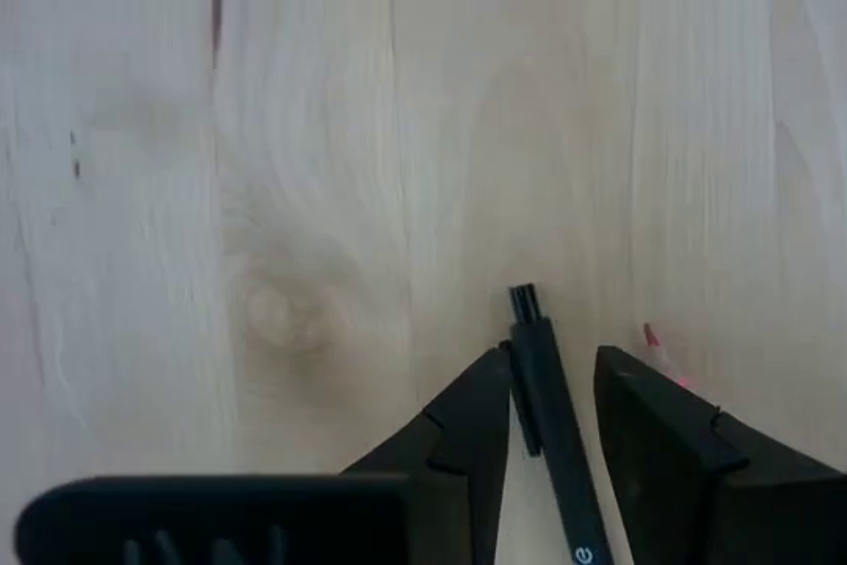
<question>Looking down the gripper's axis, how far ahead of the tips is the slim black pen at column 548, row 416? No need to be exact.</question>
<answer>1 centimeter</answer>
